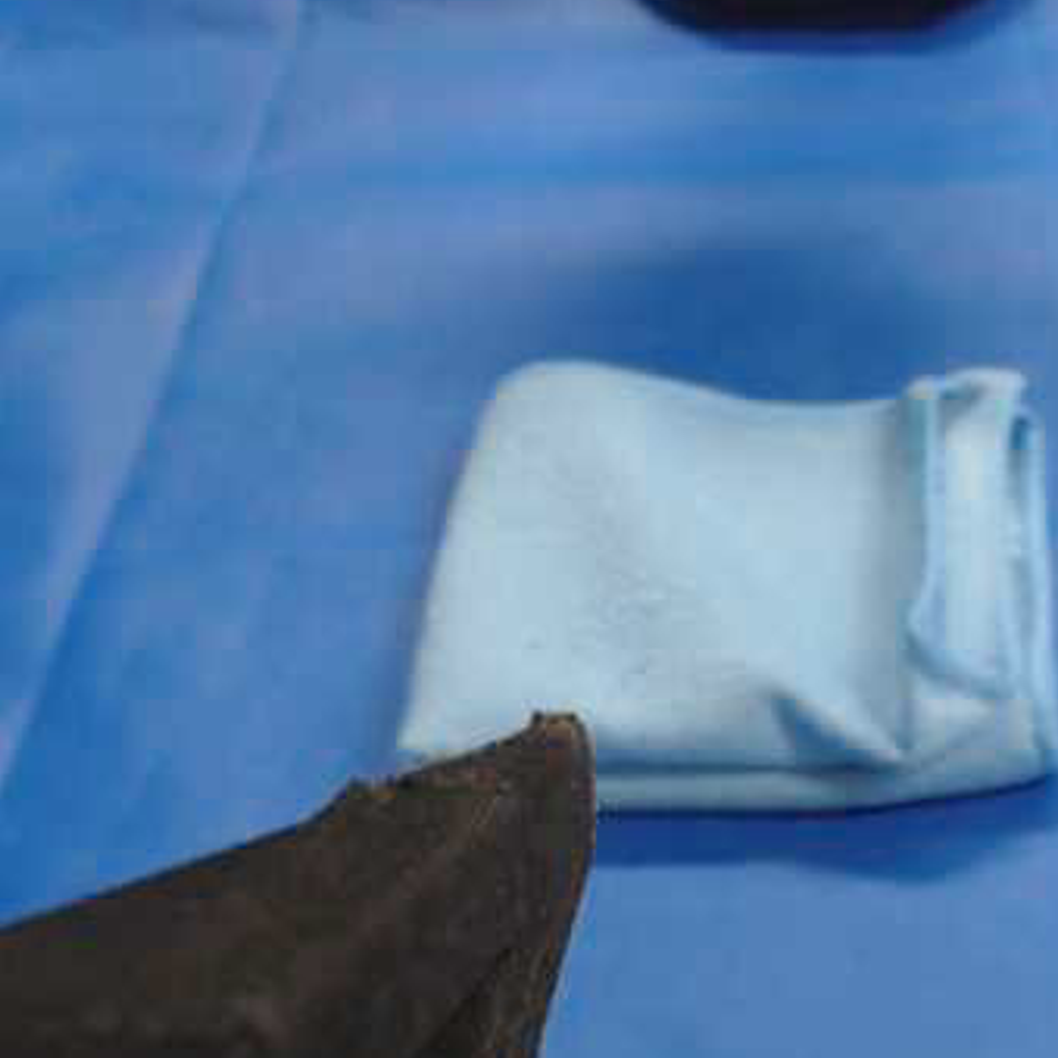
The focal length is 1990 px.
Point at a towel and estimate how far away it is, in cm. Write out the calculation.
Position in the image: (784, 603)
Endpoints: (431, 582), (1049, 591)
Apparent size = √((1049 − 431)² + (591 − 582)²) = 618 px
Physical size ≈ 14.5 cm
Depth = focal length × physical size / apparent size = 1990 × 14.5 / 618 = 46.7 cm
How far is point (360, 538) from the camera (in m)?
0.513
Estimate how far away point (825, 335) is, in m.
0.574
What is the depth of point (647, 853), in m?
0.429
